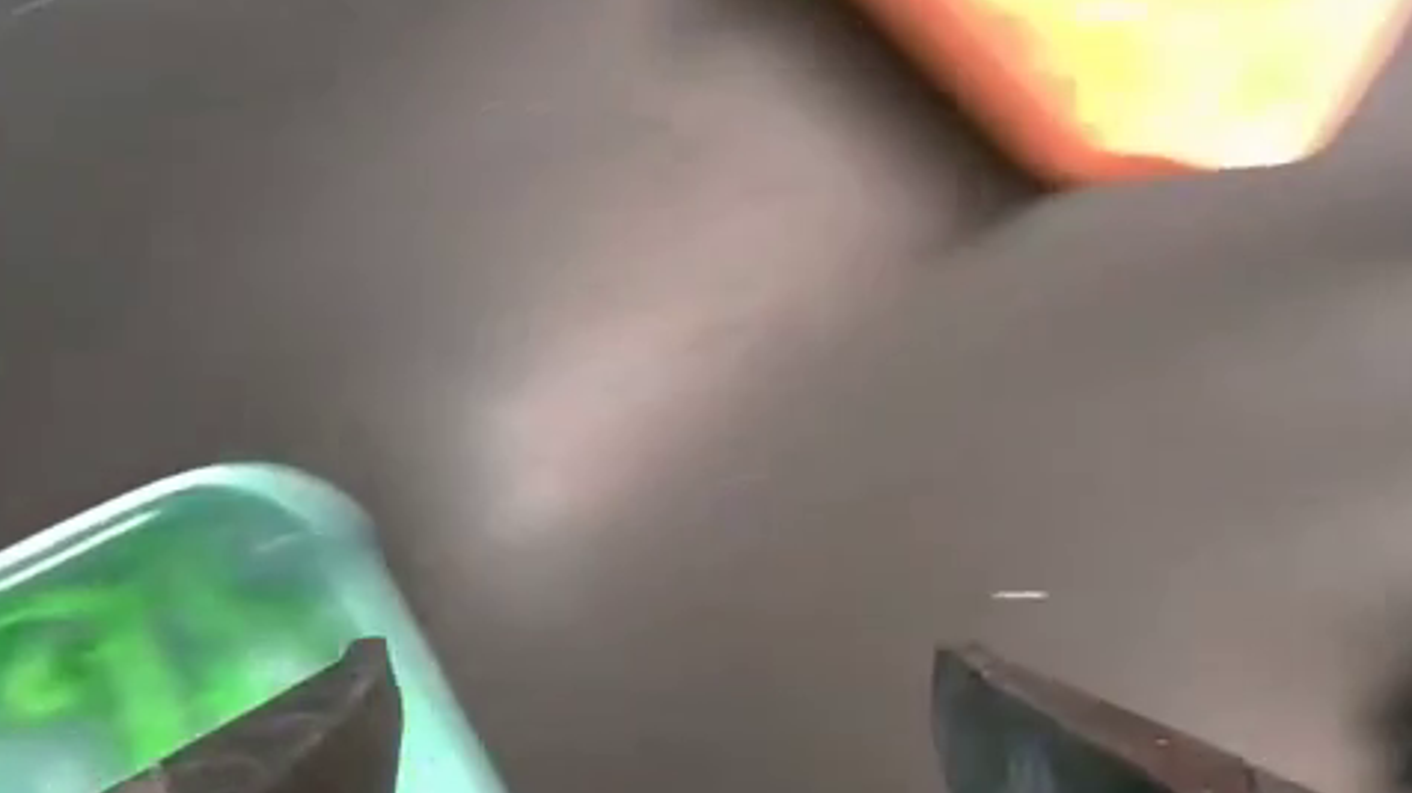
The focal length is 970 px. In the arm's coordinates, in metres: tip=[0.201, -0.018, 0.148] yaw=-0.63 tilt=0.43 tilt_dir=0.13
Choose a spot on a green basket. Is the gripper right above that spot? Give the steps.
Green basket: at (78, 654)
Where the gripper would land: (445, 562)
Offset right in the image ≈ -0.084 m
Offset up in the image ≈ -0.017 m
Image right, in the arm's axes = (cos(yaw), sin(yaw)) = (cos(-0.63), sin(-0.63)) = (0.808, -0.589)
Image up, in the arm's axes = (-sin(yaw), cos(yaw)) = (0.589, 0.808)
Move = offset right × image right + offset up × image up = -0.084 × (0.808, -0.589) + (-0.017) × (0.589, 0.808) = (-0.078, 0.036) m
New position = tip + move = (0.201, -0.018) + (-0.078, 0.036) = (0.123, 0.018) m
Length of the move = √((-0.078)² + 0.036²) = 0.086 m
Lined up (within 0.02 m)? 0.086 ≥ 0.02, so no
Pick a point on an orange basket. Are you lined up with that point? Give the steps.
Orange basket: at (1134, 75)
Where the gripper would land: (445, 562)
Offset right in the image ≈ 0.185 m
Offset up in the image ≈ 0.133 m
Image right, in the arm's axes = (cos(yaw), sin(yaw)) = (cos(-0.63), sin(-0.63)) = (0.808, -0.589)
Image up, in the arm's axes = (-sin(yaw), cos(yaw)) = (0.589, 0.808)
Move = offset right × image right + offset up × image up = 0.185 × (0.808, -0.589) + 0.133 × (0.589, 0.808) = (0.228, -0.002) m
New position = tip + move = (0.201, -0.018) + (0.228, -0.002) = (0.429, -0.020) m
Length of the move = √(0.228² + (-0.002)²) = 0.228 m
Lined up (within 0.02 m)? 0.228 ≥ 0.02, so no
